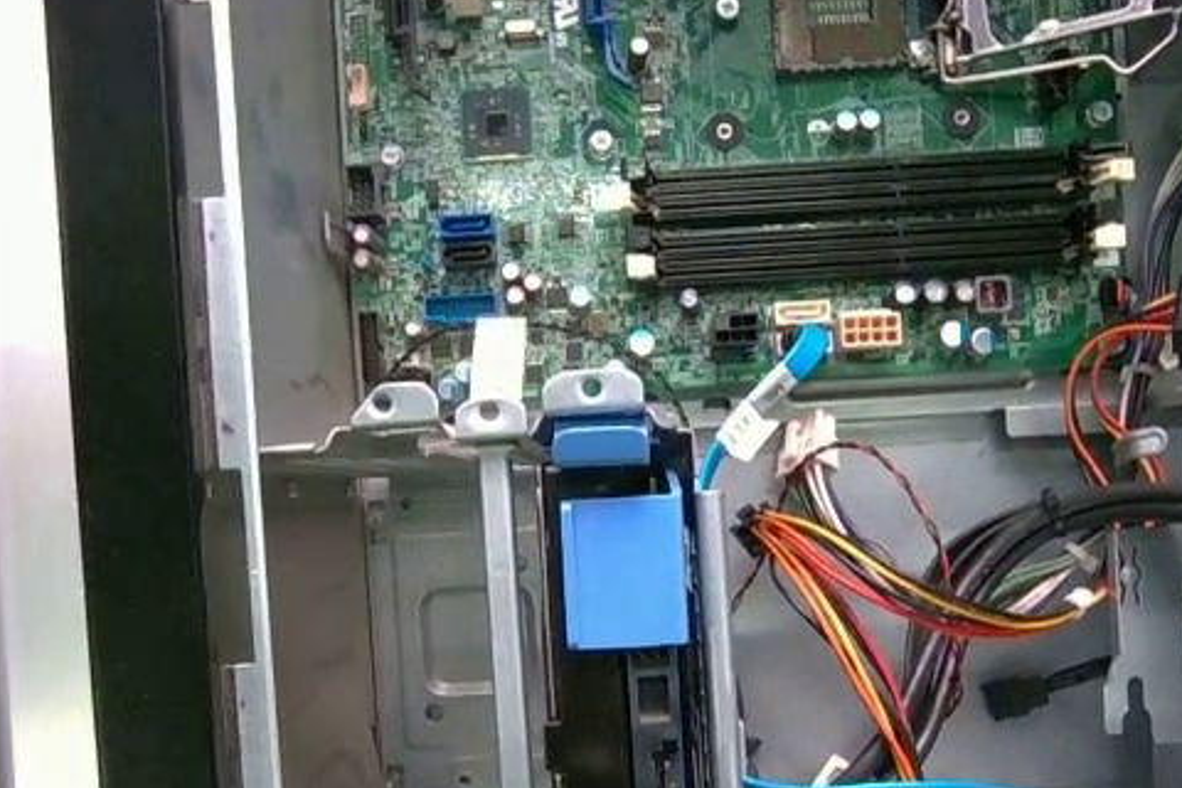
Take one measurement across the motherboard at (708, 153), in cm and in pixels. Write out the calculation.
Actual size ≈ 23.4 cm
Endpoints: (345, 153), (1101, 153)
Apparent size = 1101 − 345 = 756 px
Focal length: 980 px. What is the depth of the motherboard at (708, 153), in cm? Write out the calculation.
Distance = focal length × actual size / apparent size = 980 × 23.4 / 756 = 30.3 cm
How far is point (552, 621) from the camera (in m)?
0.171
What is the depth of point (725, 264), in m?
0.299
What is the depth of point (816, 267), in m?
0.300
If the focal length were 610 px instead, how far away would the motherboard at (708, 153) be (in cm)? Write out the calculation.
Distance = focal length × actual size / apparent size = 610 × 23.4 / 756 = 18.9 cm
